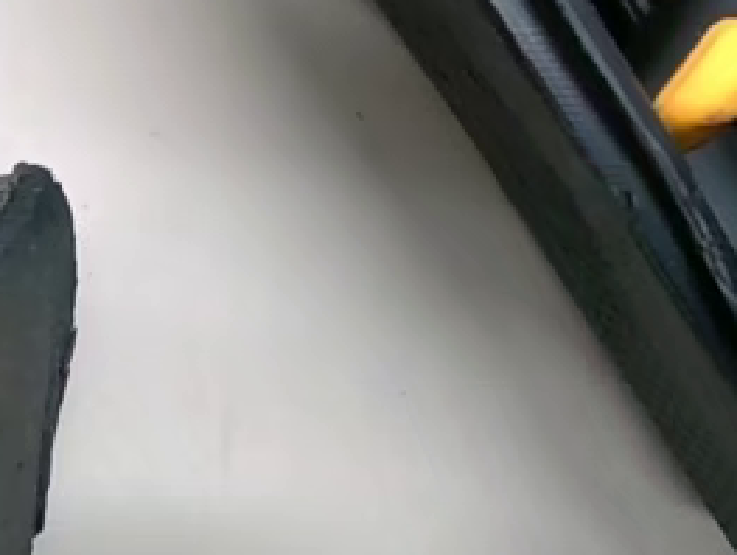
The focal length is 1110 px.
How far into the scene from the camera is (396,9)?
0.107m

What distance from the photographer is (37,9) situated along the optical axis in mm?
106

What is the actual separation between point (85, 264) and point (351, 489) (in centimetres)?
3.3

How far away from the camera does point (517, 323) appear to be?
0.365 ft

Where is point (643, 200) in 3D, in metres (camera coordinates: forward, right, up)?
(0.088, 0.022, 0.006)

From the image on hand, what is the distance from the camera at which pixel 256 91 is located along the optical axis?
0.108m

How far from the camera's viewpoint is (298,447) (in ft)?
0.348

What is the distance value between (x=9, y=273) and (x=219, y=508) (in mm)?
33

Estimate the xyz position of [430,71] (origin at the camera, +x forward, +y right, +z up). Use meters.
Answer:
(0.109, 0.006, 0.021)

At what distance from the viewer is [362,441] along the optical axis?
107 mm

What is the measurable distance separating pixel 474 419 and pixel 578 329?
0.014 m

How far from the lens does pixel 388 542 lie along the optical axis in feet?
0.351

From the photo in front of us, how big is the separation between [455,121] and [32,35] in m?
0.043

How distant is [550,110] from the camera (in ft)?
0.289

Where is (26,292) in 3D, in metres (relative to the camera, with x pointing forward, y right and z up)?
(0.087, -0.027, -0.001)

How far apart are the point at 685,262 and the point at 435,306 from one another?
2.9 centimetres

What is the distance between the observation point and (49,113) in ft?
0.345
